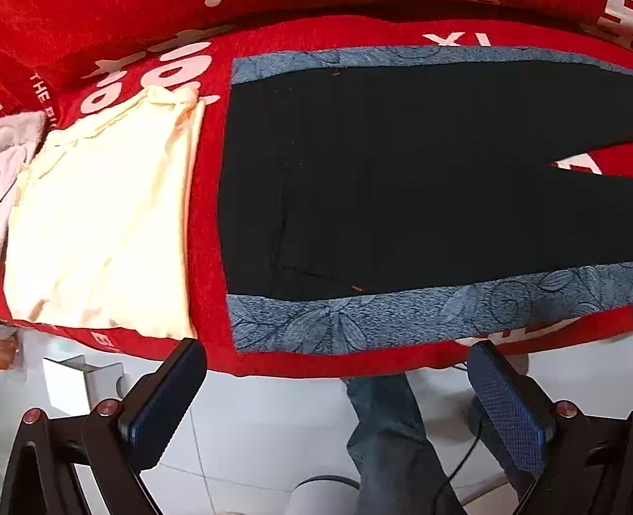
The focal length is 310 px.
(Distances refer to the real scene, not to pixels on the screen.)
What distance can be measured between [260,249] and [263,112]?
0.166 meters

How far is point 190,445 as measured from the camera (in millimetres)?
830

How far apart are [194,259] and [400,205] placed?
0.225m

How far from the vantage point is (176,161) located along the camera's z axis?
1.111ft

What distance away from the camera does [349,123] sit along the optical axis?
318 millimetres

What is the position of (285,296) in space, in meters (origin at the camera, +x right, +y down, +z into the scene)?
(-0.029, 0.037, 0.291)

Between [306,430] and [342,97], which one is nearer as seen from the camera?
[342,97]

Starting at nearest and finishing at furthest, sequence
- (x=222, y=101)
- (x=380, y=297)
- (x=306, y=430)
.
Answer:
(x=380, y=297)
(x=222, y=101)
(x=306, y=430)

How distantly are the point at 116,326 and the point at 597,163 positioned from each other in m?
0.655

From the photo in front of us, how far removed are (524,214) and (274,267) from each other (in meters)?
0.258

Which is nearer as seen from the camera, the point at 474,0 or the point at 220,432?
the point at 474,0

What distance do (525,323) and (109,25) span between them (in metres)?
0.741

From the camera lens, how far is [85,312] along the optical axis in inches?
14.11

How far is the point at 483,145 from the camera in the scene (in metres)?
0.291

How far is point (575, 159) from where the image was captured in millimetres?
267

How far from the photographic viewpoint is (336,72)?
33.6 cm

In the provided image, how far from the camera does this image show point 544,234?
26.5 centimetres

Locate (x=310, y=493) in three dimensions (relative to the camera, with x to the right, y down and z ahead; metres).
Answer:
(-0.027, 0.628, 0.667)

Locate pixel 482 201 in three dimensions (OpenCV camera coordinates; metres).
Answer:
(0.167, -0.056, 0.282)

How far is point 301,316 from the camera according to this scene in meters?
0.291

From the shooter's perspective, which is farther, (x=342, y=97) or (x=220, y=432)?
(x=220, y=432)

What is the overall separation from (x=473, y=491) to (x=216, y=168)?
106.7cm

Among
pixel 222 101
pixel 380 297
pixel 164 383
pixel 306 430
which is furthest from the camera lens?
pixel 306 430
